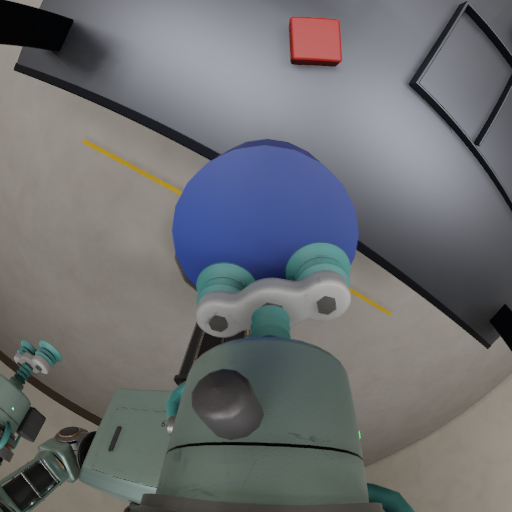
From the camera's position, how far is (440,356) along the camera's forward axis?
1998mm

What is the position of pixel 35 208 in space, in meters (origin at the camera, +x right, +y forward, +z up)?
(-1.697, 1.528, 0.366)

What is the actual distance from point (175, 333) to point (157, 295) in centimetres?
37.9

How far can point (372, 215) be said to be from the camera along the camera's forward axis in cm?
54.3

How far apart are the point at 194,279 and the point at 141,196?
1523 mm

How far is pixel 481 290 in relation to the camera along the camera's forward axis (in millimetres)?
618

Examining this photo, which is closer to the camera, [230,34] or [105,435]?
[230,34]

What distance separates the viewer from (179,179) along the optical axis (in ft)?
4.608

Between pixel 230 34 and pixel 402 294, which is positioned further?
pixel 402 294

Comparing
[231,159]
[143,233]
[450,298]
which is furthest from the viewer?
[143,233]

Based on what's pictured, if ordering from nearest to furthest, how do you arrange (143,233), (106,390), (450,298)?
(450,298) < (143,233) < (106,390)

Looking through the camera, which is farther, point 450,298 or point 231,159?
point 450,298

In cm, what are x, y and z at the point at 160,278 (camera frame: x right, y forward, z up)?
(-65.3, 173.3, -15.4)

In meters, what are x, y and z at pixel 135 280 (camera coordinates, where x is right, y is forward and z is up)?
(-0.860, 1.759, -0.175)

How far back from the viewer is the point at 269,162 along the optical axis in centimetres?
10.6

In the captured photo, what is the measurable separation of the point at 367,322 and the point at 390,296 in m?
0.268

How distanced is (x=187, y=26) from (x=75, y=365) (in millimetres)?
3371

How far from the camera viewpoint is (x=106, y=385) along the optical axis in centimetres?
255.9

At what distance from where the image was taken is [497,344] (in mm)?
1939

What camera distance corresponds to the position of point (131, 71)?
42.0 cm

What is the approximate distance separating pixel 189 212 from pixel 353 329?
1975mm

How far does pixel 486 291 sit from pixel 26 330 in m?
3.981

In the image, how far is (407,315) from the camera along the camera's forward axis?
176.7 cm
